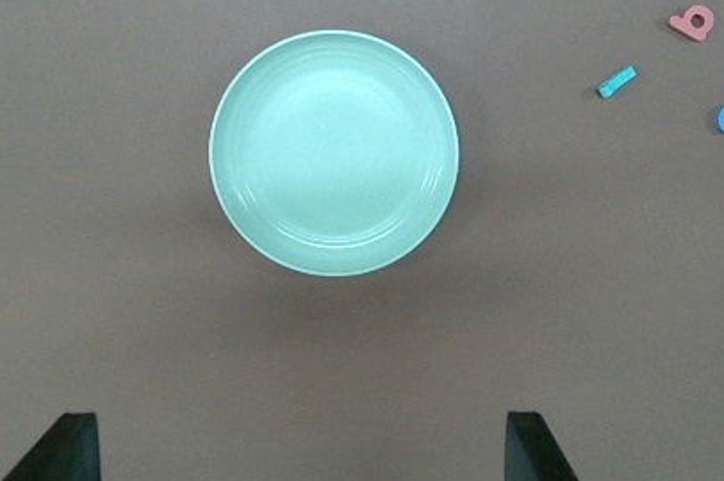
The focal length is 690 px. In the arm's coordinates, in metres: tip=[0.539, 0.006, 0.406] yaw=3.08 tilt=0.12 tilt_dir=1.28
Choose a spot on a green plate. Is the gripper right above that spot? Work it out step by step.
Green plate: pixel (332, 150)
Going straight down, the gripper lands at: (349, 141)
Error right in the image ≈ -0.015 m
Error up in the image ≈ -0.008 m
Image right, in the arm's axes = (cos(yaw), sin(yaw)) = (cos(3.08), sin(3.08)) = (-0.998, 0.062)
Image up, in the arm's axes = (-sin(yaw), cos(yaw)) = (-0.062, -0.998)
Move = error right * image right + error up * image up = -0.015 * (-0.998, 0.062) + (-0.008) * (-0.062, -0.998) = (0.015, 0.007) m
Goal = tip + move = (0.539, 0.006) + (0.015, 0.007) = (0.554, 0.013) m
Distance to move = sqrt(0.015^2 + 0.007^2) = 0.017 m
Lined up (within 0.02 m)? 0.017 < 0.02, so yes
